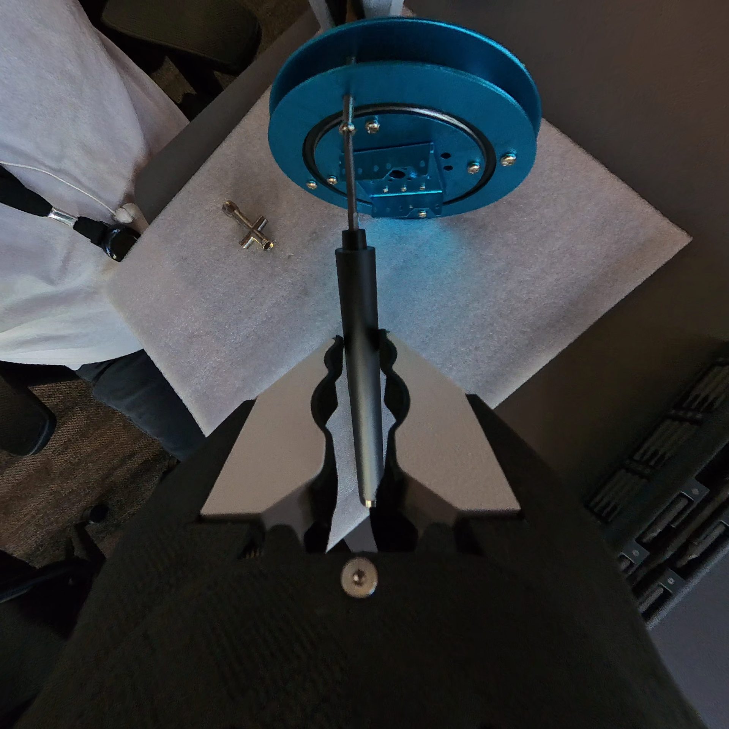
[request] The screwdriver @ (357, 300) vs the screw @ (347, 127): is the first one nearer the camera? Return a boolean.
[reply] False
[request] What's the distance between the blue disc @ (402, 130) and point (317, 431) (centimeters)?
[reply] 11.7 cm.
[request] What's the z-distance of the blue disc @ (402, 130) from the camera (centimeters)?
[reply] 11.8 cm.
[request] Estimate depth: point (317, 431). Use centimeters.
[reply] 8.3 cm.
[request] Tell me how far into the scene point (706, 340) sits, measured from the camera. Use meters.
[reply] 0.173 m.
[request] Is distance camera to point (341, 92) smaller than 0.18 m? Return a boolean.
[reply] True
